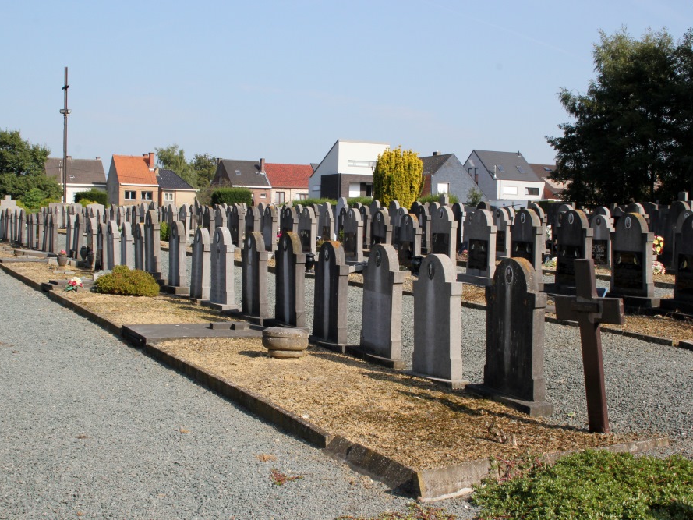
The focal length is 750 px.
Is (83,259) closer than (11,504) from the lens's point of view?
No

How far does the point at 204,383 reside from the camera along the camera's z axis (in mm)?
7702

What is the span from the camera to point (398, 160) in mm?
46918

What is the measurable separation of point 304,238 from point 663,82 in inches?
924

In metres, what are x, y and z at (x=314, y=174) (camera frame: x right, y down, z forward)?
(-3.19, -8.56, 74.65)

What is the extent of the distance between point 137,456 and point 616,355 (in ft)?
20.9

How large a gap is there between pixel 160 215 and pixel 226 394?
3285 centimetres

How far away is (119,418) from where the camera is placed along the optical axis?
6.44m

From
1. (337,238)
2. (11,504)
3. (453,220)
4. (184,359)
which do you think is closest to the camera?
(11,504)

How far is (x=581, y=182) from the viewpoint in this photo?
136 feet

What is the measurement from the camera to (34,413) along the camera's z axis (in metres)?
6.57

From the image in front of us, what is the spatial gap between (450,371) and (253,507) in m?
3.46

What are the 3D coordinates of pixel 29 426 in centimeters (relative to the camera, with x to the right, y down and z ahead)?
(-264, 138, 618)

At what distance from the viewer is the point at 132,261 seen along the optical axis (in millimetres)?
21178

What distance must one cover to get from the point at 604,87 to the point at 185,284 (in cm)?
3269

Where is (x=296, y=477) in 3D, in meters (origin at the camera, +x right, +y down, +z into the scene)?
(-0.33, 1.45, 5.00)

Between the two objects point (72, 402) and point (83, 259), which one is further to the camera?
point (83, 259)

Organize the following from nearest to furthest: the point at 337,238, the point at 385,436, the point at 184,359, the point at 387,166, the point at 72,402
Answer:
1. the point at 385,436
2. the point at 72,402
3. the point at 184,359
4. the point at 337,238
5. the point at 387,166

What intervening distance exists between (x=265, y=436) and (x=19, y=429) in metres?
2.03

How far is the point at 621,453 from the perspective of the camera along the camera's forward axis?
5.22m

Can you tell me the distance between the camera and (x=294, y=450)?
5593 mm

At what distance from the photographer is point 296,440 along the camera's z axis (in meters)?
5.85

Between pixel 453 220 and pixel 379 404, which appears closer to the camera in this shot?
pixel 379 404
